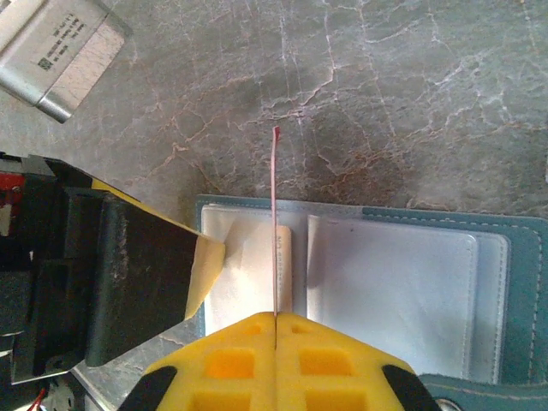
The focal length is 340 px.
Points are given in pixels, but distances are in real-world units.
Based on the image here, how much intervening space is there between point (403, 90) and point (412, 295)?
0.234ft

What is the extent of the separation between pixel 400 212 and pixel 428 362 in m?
0.052

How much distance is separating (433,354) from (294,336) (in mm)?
65

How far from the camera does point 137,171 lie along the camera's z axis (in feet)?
0.732

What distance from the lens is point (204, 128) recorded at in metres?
0.179

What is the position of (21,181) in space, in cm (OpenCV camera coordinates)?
(-8.3, -0.7, 10.8)

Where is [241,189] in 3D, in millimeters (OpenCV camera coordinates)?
(-18, -7, 168)

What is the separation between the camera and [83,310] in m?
0.116

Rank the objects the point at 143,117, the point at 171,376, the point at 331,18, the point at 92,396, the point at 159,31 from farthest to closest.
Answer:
the point at 92,396 → the point at 143,117 → the point at 159,31 → the point at 331,18 → the point at 171,376

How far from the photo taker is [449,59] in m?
0.107

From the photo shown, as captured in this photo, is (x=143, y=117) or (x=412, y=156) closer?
(x=412, y=156)

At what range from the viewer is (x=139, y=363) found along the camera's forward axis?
0.844ft

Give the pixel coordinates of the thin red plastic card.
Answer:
[274, 188]

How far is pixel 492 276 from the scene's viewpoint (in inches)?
4.00

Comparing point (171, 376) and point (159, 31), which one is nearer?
point (171, 376)

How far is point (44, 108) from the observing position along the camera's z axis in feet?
0.368

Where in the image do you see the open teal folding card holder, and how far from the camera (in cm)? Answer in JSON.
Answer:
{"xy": [524, 291], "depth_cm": 10.1}

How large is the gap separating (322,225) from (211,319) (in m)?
0.087

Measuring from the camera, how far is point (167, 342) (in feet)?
0.749
